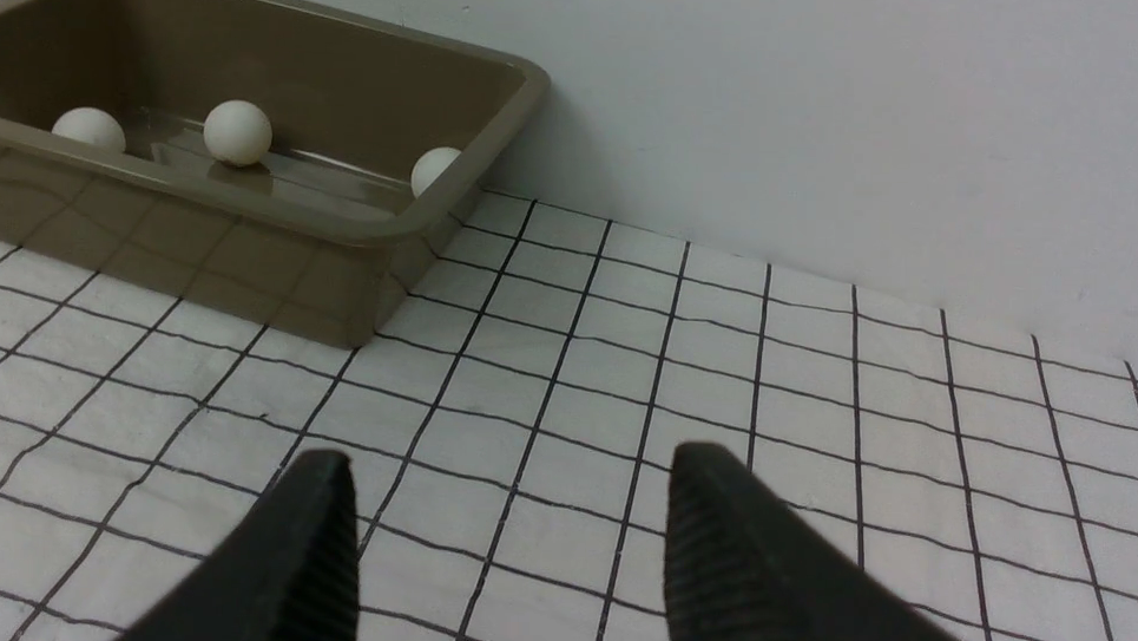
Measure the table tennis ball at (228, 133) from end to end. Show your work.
Actual size ≈ 4.0 cm
Endpoints: (203, 133), (271, 133)
Apparent size = 271 - 203 = 68 px
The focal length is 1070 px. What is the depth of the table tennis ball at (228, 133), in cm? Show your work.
Depth = focal length · actual size / apparent size = 1070 · 4.0 / 68 = 62.9 cm
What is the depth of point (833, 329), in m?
0.584
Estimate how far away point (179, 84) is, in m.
0.697
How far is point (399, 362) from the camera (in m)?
0.520
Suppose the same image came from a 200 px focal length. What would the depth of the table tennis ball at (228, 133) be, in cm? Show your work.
Depth = focal length · actual size / apparent size = 200 · 4.0 / 68 = 11.8 cm
